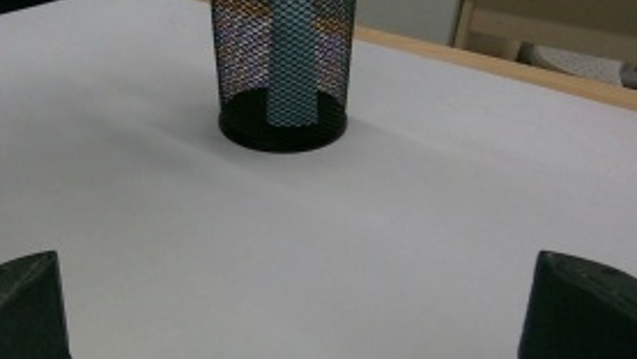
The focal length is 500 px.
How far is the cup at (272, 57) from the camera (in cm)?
28.2
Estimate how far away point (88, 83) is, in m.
0.38
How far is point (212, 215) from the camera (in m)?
0.25
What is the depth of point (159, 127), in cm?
32.6
